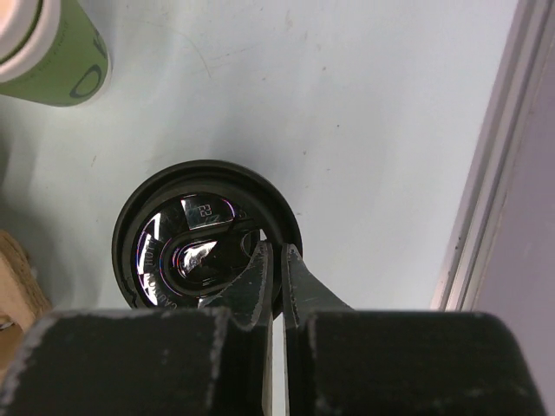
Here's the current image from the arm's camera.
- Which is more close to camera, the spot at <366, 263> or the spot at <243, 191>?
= spot at <243, 191>
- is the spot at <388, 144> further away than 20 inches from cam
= No.
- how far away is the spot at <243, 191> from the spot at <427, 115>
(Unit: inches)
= 7.9
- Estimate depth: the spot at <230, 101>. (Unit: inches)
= 10.2
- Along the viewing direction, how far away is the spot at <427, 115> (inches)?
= 10.9
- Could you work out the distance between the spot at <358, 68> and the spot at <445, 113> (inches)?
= 3.2
